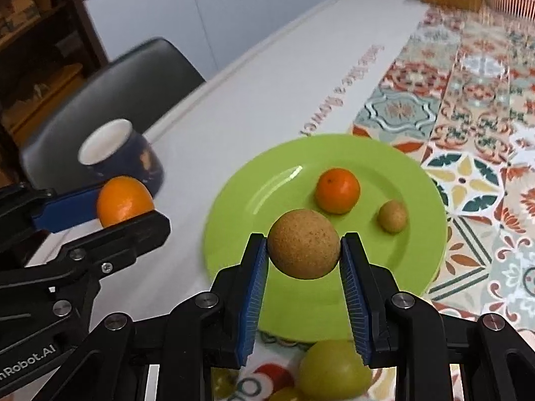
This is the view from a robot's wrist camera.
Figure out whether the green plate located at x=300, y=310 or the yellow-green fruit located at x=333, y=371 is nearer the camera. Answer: yellow-green fruit
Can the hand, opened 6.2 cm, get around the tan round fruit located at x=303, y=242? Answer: yes
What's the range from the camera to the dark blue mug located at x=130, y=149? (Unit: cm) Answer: 29.8
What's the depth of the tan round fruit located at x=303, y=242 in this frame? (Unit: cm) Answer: 11.0
